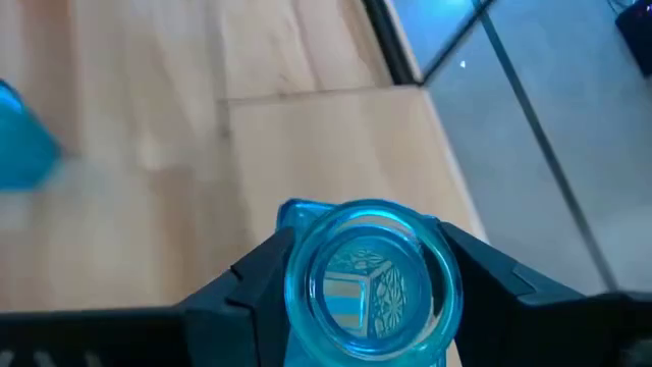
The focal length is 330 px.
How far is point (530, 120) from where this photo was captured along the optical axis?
165.4 centimetres

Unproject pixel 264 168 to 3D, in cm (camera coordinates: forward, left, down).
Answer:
(27.5, 5.6, -1.3)

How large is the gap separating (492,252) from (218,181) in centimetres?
26.6

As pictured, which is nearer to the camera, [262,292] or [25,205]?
[262,292]

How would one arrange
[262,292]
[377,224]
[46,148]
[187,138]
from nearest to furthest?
[262,292]
[377,224]
[46,148]
[187,138]

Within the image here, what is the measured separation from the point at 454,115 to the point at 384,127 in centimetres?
134.2

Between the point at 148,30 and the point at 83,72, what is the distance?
7.6 centimetres

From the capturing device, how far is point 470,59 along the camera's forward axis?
1.682 metres

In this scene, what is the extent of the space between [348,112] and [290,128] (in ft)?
0.196

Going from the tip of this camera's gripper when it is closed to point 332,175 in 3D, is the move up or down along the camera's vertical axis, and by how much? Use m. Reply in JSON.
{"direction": "up", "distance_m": 0.025}

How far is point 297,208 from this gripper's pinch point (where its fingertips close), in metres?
0.026

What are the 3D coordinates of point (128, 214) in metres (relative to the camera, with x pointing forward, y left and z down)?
(0.276, 0.171, 0.026)

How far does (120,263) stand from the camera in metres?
0.263

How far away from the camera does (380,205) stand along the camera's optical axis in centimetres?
8.8

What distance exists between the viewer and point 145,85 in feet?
1.037

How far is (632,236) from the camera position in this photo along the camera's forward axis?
1598mm

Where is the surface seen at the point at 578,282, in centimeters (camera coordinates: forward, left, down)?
(142.3, -106.7, 43.0)

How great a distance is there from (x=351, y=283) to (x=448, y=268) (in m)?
0.024

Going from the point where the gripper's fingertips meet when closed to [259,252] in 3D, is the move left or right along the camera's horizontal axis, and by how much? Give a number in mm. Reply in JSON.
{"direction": "left", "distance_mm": 29}

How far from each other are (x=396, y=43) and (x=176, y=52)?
247 millimetres

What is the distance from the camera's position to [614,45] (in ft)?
6.785

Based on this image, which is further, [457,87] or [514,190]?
[457,87]

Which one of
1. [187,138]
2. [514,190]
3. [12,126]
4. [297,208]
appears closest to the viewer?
[297,208]

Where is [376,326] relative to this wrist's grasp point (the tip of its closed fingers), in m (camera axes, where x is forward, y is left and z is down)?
(-0.031, 0.000, 0.015)

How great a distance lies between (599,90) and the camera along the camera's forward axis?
1.886 m

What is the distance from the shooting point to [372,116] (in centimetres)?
31.9
